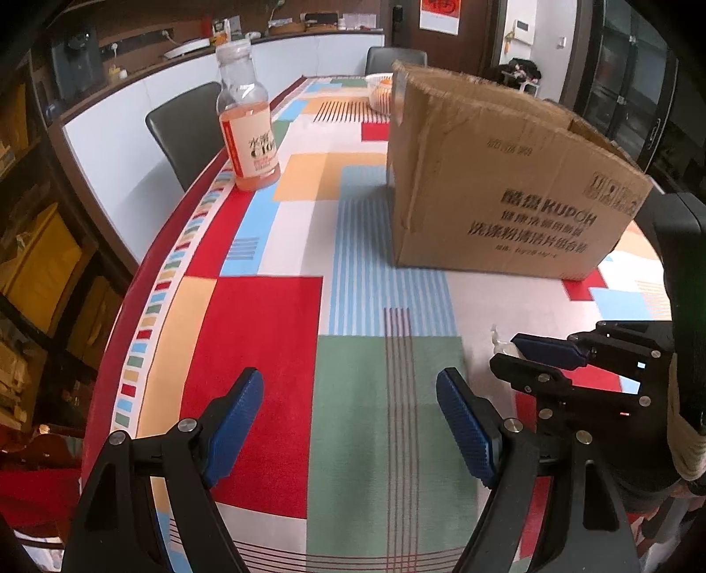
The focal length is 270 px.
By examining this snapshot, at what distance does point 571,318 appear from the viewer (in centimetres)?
20.3

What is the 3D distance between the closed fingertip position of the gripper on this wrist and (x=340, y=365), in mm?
57

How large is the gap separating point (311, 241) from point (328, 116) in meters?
0.39

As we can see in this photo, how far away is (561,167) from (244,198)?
328 mm

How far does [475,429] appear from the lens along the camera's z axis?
78 millimetres

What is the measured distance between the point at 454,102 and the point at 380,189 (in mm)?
198

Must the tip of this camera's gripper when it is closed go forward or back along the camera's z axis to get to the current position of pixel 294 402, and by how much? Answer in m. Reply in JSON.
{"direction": "forward", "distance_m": 0.040}

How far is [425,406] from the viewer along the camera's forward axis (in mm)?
168

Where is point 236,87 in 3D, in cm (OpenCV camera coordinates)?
(-12.3, -22.9, 20.6)

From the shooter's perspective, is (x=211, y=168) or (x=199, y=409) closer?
(x=199, y=409)

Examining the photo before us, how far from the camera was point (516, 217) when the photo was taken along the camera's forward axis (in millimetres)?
169

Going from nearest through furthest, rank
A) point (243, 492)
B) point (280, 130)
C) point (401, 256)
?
1. point (243, 492)
2. point (401, 256)
3. point (280, 130)

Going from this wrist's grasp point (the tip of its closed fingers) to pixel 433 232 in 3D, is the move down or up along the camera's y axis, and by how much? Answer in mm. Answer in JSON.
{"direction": "up", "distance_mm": 86}

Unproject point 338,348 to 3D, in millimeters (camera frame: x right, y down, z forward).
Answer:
(-9, 35, 193)

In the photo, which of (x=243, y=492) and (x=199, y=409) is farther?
(x=199, y=409)

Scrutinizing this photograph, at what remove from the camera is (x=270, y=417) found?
0.16m

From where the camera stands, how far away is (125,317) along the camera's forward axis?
0.20 meters

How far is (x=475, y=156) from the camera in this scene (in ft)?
0.44

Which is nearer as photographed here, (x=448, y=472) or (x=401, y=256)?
(x=448, y=472)

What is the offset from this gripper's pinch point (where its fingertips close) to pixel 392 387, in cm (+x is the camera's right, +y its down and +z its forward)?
(2.9, 2.5, 4.6)

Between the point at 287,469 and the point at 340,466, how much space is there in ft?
0.11

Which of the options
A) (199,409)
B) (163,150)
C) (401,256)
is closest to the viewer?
(199,409)

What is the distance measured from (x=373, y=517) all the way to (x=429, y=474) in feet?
0.15

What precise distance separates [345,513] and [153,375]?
0.18 m

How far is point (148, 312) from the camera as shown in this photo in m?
0.21

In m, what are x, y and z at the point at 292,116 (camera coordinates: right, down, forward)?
(-0.123, -0.391, 0.473)

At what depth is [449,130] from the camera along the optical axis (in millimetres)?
124
